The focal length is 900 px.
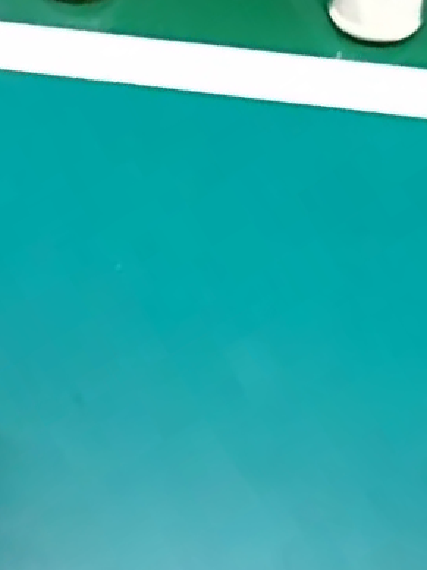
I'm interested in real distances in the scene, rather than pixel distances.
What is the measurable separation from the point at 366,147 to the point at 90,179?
15.2 cm

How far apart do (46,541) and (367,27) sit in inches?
14.58

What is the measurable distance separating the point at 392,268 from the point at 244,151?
0.103 meters

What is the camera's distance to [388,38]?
22.53 inches

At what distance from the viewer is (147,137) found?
502 mm

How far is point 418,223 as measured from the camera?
47.8cm

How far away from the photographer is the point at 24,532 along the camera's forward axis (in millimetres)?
376

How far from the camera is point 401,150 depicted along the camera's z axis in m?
0.494

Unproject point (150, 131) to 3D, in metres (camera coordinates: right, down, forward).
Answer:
(-0.035, -0.086, 0.503)

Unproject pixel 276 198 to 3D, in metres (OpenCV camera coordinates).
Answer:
(0.034, -0.047, 0.492)

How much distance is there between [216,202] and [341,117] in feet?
0.286

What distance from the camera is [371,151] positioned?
19.47 inches

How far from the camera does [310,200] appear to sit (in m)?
0.490

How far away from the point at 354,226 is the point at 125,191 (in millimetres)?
125

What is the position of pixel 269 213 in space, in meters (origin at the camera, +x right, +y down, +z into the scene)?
(0.030, -0.039, 0.489)

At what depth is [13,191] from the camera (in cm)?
48.4

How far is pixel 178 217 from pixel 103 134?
65 millimetres

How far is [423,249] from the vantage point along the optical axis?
1.558 feet
